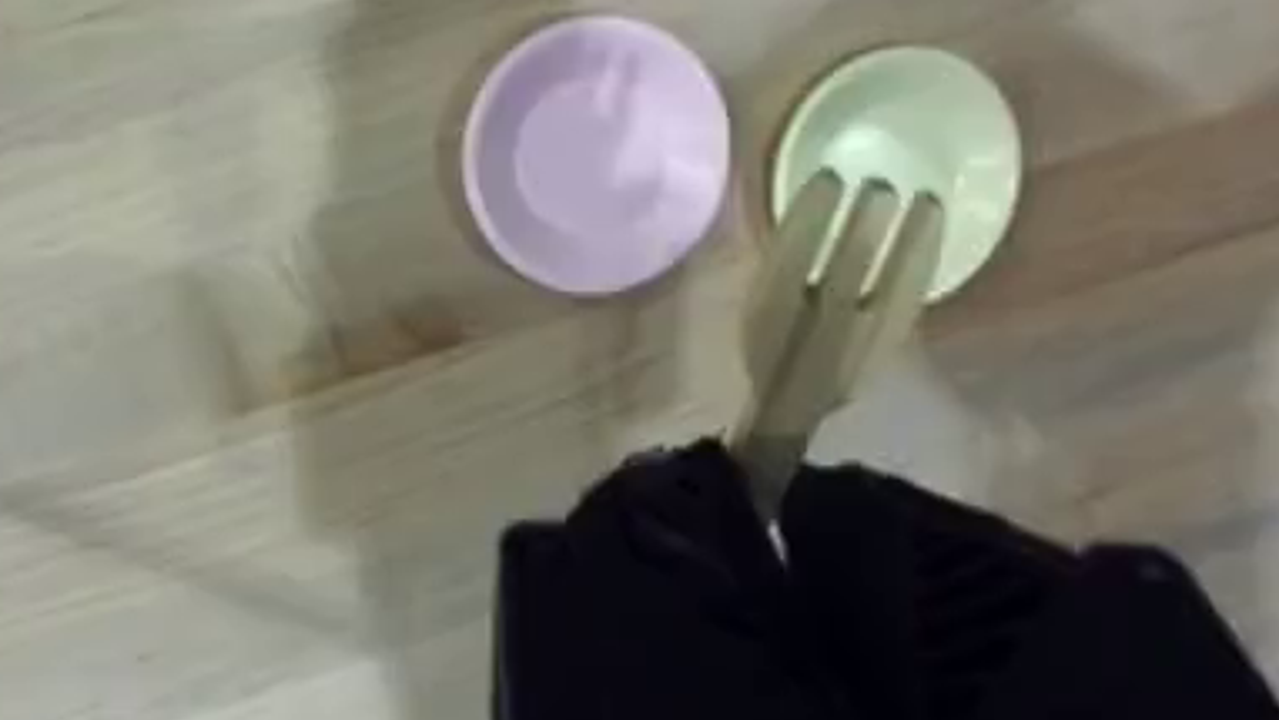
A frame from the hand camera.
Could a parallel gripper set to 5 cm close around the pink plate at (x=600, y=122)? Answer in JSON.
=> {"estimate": false}
